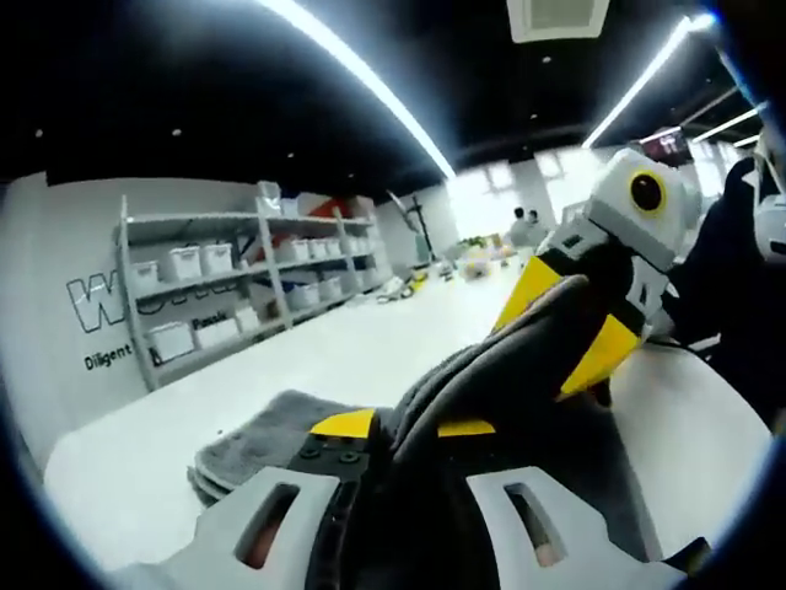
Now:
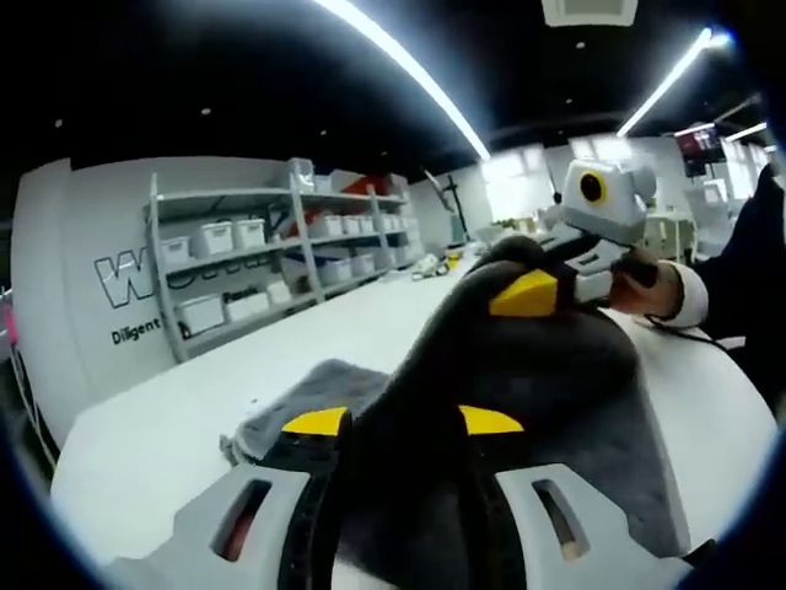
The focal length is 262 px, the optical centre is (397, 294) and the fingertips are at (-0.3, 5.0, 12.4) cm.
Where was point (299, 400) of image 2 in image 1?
[257, 431]
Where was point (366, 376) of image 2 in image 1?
[325, 407]
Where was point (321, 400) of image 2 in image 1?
[280, 431]
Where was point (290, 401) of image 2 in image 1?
[248, 431]
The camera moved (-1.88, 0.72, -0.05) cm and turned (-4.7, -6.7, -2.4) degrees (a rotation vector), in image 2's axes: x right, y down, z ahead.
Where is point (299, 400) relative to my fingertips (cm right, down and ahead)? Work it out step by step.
In image 1: (257, 431)
Lens distortion: too large to triangulate
Estimated depth ~ 23.6 cm
Right of the camera ~ -9.9 cm
Down from the camera ~ 10.7 cm
Offset = (right, down, depth) - fingertips = (-9.9, 10.7, 23.6) - (-0.3, 5.0, 12.4) = (-9.6, 5.7, 11.2) cm
Between the fingers? no
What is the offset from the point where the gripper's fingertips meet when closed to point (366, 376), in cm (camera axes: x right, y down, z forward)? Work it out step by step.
In image 1: (325, 407)
Lens distortion: too large to triangulate
Estimated depth ~ 26.7 cm
Right of the camera ~ -3.3 cm
Down from the camera ~ 8.7 cm
Offset = (right, down, depth) - fingertips = (-3.3, 8.7, 26.7) - (-0.3, 5.0, 12.4) = (-3.0, 3.7, 14.3) cm
Between the fingers? no
